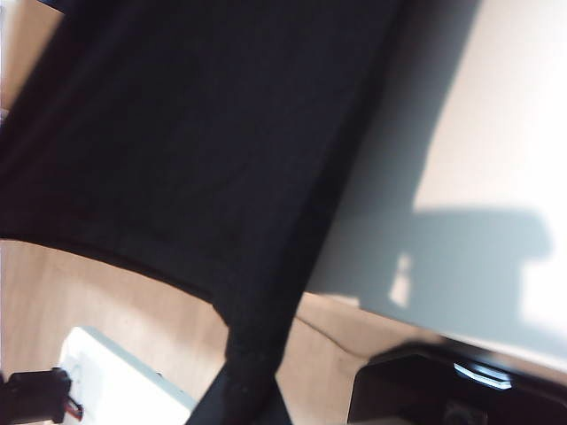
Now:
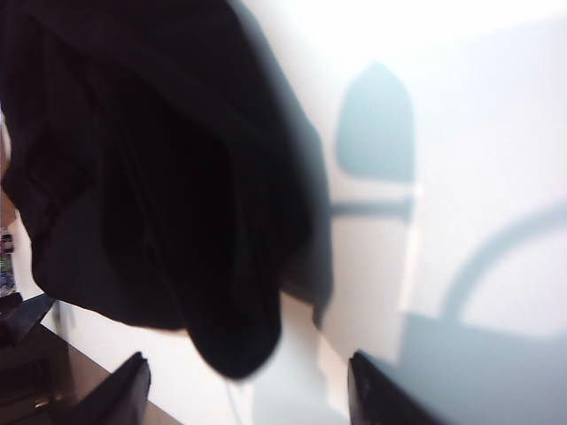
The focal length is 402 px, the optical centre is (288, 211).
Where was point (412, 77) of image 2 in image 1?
out of view
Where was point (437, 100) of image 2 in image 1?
out of view
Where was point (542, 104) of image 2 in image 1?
out of view
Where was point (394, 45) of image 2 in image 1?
out of view
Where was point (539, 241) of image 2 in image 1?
out of view
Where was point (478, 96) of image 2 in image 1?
out of view
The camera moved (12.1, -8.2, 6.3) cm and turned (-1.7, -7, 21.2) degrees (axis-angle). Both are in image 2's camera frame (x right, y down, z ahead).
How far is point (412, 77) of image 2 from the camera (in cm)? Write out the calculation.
In image 1: out of view, so can't triangulate
Depth by eye ≈ 9.1 cm
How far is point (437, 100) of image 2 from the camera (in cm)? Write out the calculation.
In image 1: out of view, so can't triangulate
Depth by eye ≈ 8.7 cm
